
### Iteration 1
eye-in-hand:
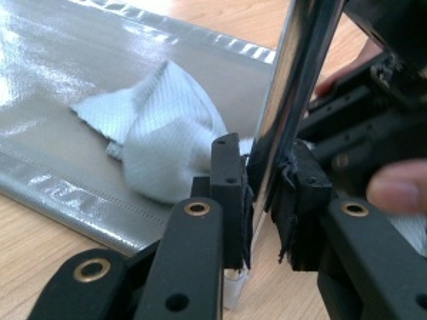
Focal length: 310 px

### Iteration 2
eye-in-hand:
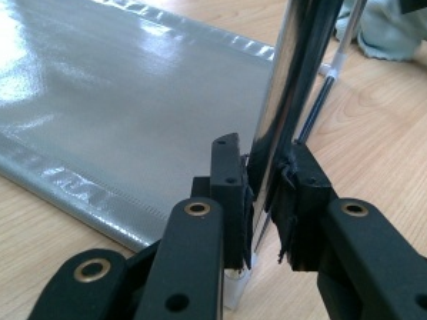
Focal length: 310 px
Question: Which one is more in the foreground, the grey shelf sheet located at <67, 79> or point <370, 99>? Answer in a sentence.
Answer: Weighing the grey shelf sheet located at <67, 79> against point <370, 99> for camera distance, the nearer is the grey shelf sheet located at <67, 79>.

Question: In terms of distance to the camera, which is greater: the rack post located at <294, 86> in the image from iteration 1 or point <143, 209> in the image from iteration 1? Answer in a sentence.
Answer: Of the two, the rack post located at <294, 86> in the image from iteration 1 and point <143, 209> in the image from iteration 1, the farther is point <143, 209> in the image from iteration 1.

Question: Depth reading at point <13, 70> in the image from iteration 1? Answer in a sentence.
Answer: The picture puts point <13, 70> in the image from iteration 1 at a depth of 25.4 centimeters.

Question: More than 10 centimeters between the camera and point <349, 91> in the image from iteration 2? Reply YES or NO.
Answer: YES.

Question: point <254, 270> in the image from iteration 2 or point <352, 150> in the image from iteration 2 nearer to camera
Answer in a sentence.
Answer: Point <254, 270> in the image from iteration 2 and point <352, 150> in the image from iteration 2 differ in depth, and the closer of them is point <254, 270> in the image from iteration 2.

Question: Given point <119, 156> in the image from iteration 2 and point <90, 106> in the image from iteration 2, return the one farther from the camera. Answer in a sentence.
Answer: From the camera's viewpoint, the farther of point <119, 156> in the image from iteration 2 and point <90, 106> in the image from iteration 2 is point <90, 106> in the image from iteration 2.

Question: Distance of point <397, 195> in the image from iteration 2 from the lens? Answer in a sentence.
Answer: The z-distance from the camera to point <397, 195> in the image from iteration 2 is 20.6 centimeters.

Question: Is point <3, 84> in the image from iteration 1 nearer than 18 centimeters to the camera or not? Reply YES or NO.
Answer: NO.

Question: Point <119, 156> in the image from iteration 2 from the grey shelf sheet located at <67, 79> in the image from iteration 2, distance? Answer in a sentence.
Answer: The direct distance between point <119, 156> in the image from iteration 2 and the grey shelf sheet located at <67, 79> in the image from iteration 2 works out to 10.2 centimeters.

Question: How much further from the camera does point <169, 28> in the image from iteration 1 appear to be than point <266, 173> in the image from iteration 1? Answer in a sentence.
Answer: The extra depth of point <169, 28> in the image from iteration 1 over point <266, 173> in the image from iteration 1 is 26.2 centimeters.

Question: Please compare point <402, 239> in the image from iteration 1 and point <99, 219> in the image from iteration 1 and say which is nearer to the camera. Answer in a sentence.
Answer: In the depth comparison of point <402, 239> in the image from iteration 1 and point <99, 219> in the image from iteration 1, the closer one is point <402, 239> in the image from iteration 1.

